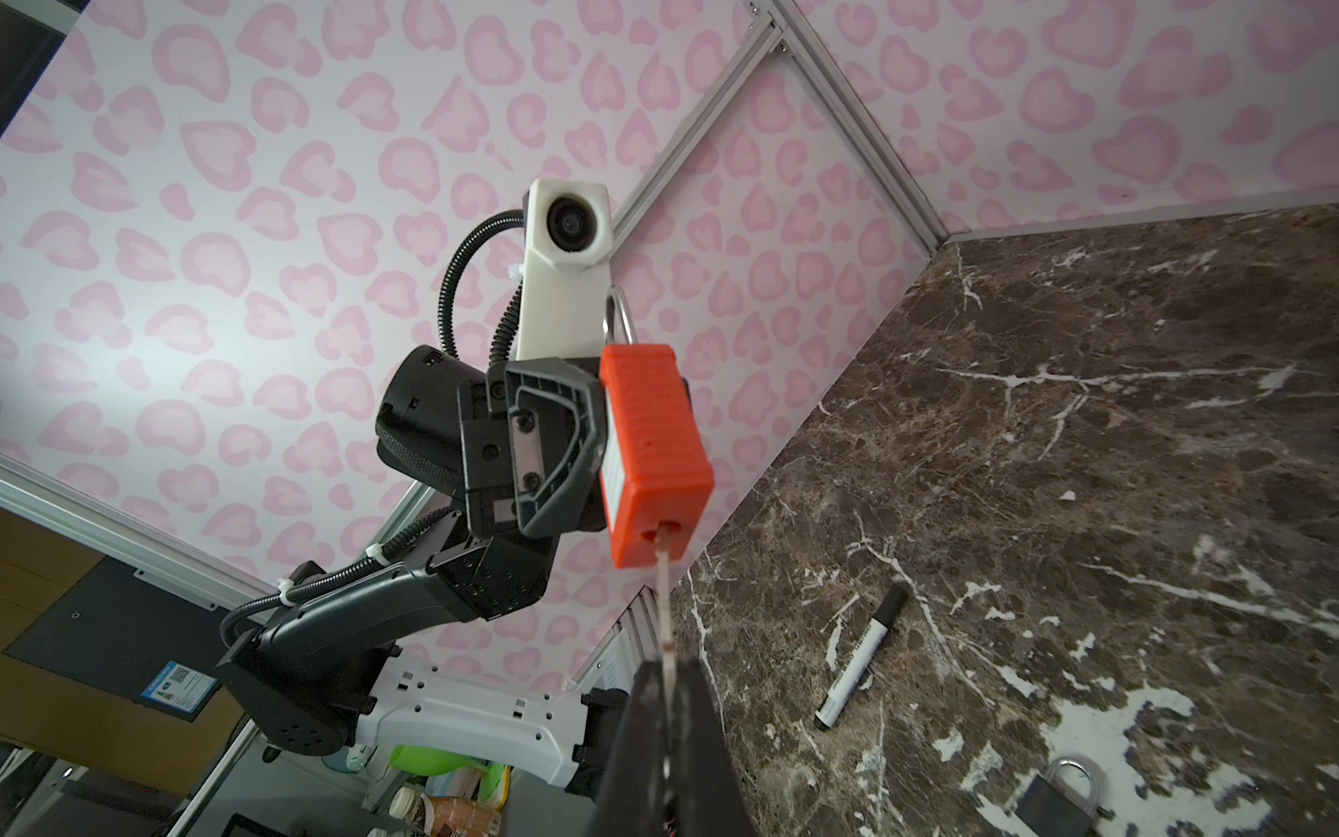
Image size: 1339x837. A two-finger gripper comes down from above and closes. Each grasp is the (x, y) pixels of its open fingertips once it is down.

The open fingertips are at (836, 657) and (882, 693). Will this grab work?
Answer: Yes

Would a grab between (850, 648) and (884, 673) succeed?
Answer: Yes

